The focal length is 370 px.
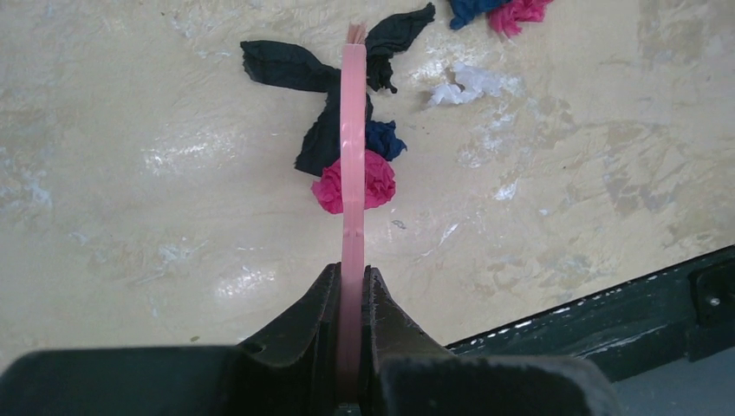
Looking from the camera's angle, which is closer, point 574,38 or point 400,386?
point 400,386

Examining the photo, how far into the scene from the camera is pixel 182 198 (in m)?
0.318

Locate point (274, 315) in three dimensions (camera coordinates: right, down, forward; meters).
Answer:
(-0.094, 0.099, 0.351)

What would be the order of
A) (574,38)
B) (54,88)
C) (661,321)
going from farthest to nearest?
(661,321), (574,38), (54,88)

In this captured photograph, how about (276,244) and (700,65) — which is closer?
(276,244)

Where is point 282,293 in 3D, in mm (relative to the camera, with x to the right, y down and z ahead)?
(-85, 77, 348)

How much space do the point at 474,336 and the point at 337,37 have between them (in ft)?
1.049

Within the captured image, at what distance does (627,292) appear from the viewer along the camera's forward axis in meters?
0.409

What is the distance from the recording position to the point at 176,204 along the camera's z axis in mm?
318

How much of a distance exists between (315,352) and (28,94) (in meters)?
0.353

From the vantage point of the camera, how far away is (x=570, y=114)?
1.182 ft

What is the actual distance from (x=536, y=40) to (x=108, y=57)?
36.4 centimetres

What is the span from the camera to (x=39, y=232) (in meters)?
0.305

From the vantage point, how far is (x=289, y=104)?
0.317 metres

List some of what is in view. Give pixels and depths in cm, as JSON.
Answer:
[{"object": "crumpled magenta wad", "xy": [379, 180], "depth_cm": 31.8}, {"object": "small white scrap", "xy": [468, 84], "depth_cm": 31.8}, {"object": "dark blue wad", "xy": [387, 139], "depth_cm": 31.7}, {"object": "thin pink plastic brush", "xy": [353, 130], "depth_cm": 14.6}]

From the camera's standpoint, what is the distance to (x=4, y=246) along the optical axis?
0.303 meters

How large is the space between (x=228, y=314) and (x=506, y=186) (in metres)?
0.291

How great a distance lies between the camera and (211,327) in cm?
34.3
